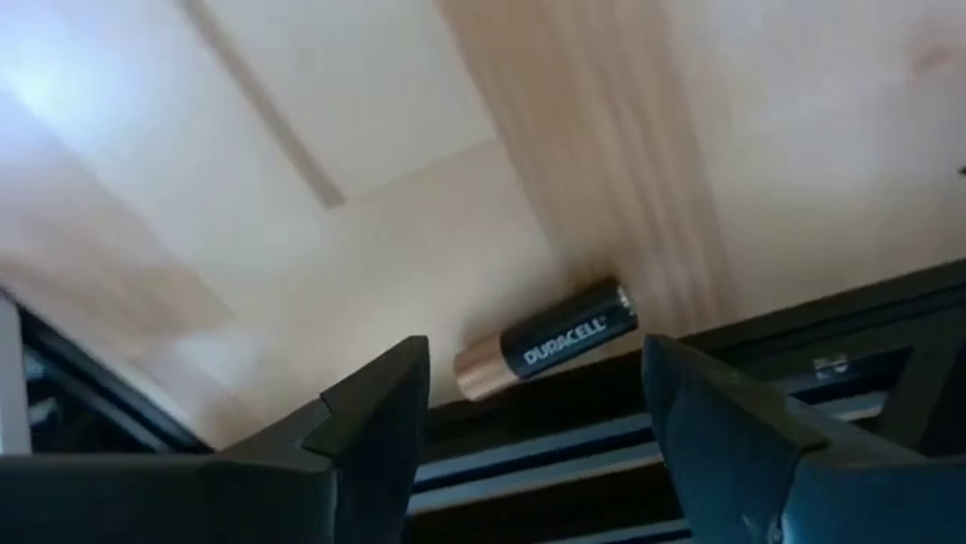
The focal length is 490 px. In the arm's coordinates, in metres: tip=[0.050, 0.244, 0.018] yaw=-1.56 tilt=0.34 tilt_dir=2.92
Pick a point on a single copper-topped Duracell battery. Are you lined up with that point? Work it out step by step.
Single copper-topped Duracell battery: at (547, 340)
Spot straight below the gripper: (538, 290)
Offset right in the image ≈ 0.003 m
Offset up in the image ≈ -0.008 m
Image right, in the arm's axes = (cos(yaw), sin(yaw)) = (cos(-1.56), sin(-1.56)) = (0.011, -1.000)
Image up, in the arm's axes = (-sin(yaw), cos(yaw)) = (1.000, 0.011)
Move = offset right × image right + offset up × image up = 0.003 × (0.011, -1.000) + (-0.008) × (1.000, 0.011) = (-0.008, -0.003) m
Target = tip + move = (0.050, 0.244) + (-0.008, -0.003) = (0.042, 0.241) m
Distance to move = √((-0.008)² + (-0.003)²) = 0.009 m
Lined up (within 0.02 m)? 0.009 < 0.02, so yes
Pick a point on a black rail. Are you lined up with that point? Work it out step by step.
Black rail: at (868, 321)
Spot straight below the gripper: (538, 290)
Offset right in the image ≈ 0.080 m
Offset up in the image ≈ 0.000 m
Image right, in the arm's axes = (cos(yaw), sin(yaw)) = (cos(-1.56), sin(-1.56)) = (0.011, -1.000)
Image up, in the arm's axes = (-sin(yaw), cos(yaw)) = (1.000, 0.011)
Move = offset right × image right + offset up × image up = 0.080 × (0.011, -1.000) + 0.000 × (1.000, 0.011) = (0.001, -0.080) m
Target = tip + move = (0.050, 0.244) + (0.001, -0.080) = (0.051, 0.164) m
Distance to move = √(0.001² + (-0.080)²) = 0.080 m
Lined up (within 0.02 m)? 0.080 ≥ 0.02, so no
